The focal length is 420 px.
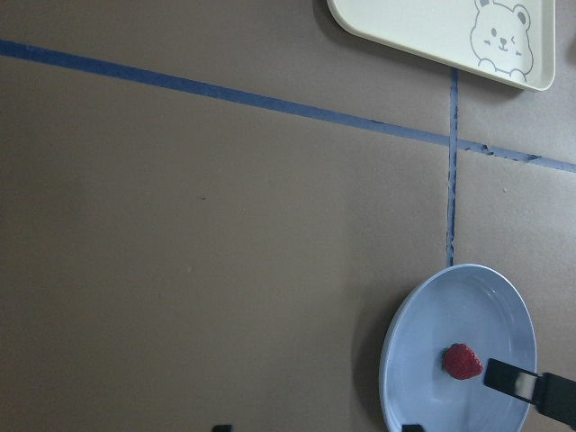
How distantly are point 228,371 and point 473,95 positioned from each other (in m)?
0.368

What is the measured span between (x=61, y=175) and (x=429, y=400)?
0.367m

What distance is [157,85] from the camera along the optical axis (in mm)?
302

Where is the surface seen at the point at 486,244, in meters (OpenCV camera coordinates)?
(0.210, 0.027, 0.444)

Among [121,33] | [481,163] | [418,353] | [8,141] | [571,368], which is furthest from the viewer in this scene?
[571,368]

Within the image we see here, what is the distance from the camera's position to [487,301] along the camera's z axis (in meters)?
0.431

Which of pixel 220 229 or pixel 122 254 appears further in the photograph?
pixel 220 229

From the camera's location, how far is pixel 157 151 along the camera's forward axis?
0.986 feet

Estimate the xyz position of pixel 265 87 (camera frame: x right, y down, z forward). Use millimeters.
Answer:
(-19, -106, 339)

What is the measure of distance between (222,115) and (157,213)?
90 millimetres

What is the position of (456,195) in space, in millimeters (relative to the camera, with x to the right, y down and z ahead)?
(172, -23, 428)

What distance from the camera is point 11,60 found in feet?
0.864

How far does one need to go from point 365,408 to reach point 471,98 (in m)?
0.328

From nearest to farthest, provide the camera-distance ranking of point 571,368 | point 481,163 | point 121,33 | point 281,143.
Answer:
point 121,33, point 281,143, point 481,163, point 571,368

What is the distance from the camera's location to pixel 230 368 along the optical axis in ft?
1.045

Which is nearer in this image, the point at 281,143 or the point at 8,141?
the point at 8,141

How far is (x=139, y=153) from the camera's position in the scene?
29.5 centimetres

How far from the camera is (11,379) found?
258 millimetres

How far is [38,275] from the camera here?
0.266m

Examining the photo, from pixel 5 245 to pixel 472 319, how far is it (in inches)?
16.12

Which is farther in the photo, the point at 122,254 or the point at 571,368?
the point at 571,368

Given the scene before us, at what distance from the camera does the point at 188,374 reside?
0.305 meters

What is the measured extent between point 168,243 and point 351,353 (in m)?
0.184
